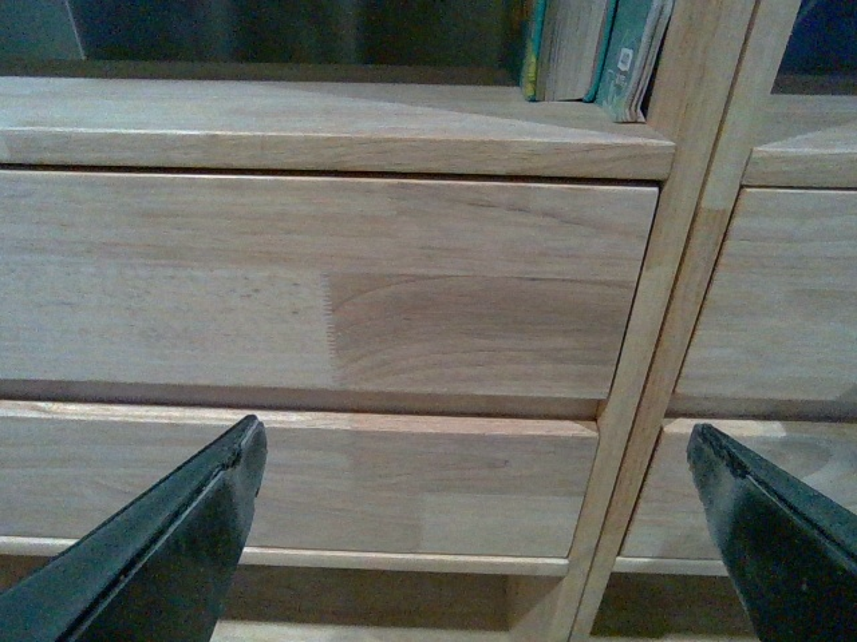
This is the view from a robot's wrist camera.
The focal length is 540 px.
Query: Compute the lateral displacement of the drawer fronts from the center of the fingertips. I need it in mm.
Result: left 61
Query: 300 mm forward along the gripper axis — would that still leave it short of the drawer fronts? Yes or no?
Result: no
